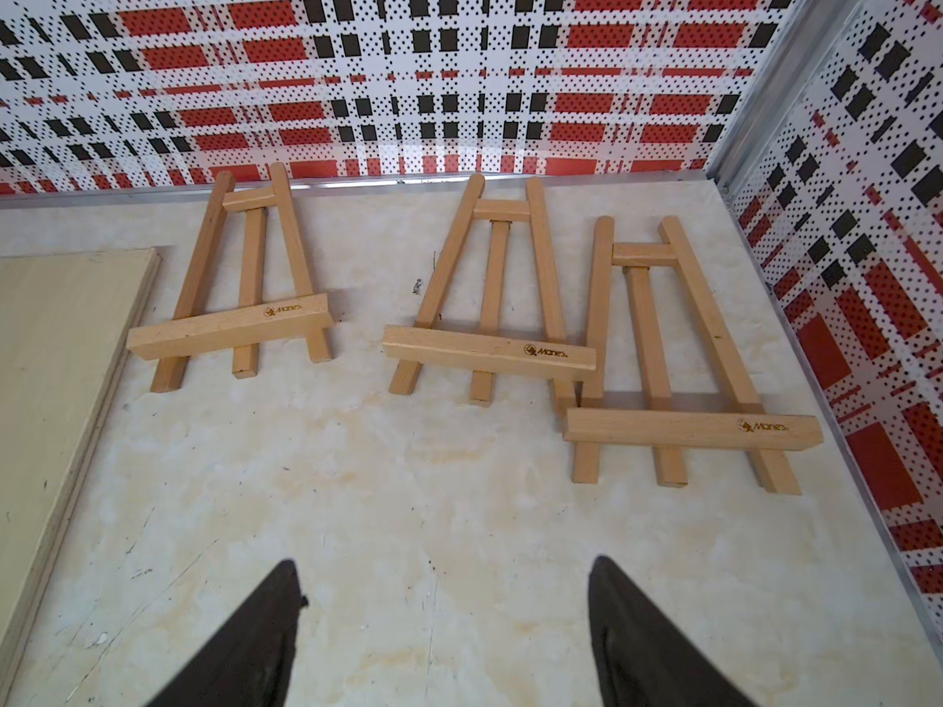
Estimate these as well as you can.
How far apart sideways are the gripper tips and the easel located at (194, 334), and in what direction?
23.7 cm left.

Give the along-axis distance from the fingertip plane to the easel located at (194, 334).
29.3 cm forward.

